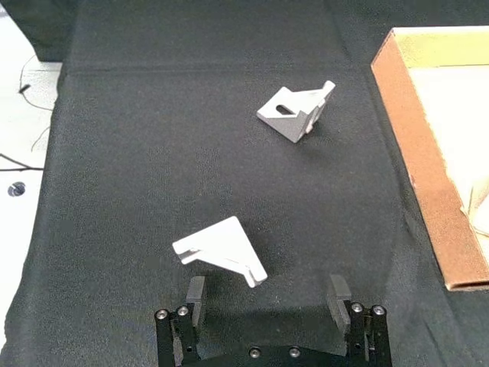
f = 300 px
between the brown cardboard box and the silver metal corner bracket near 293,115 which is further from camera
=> The brown cardboard box.
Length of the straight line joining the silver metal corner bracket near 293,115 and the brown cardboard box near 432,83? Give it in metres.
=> About 0.156 m.
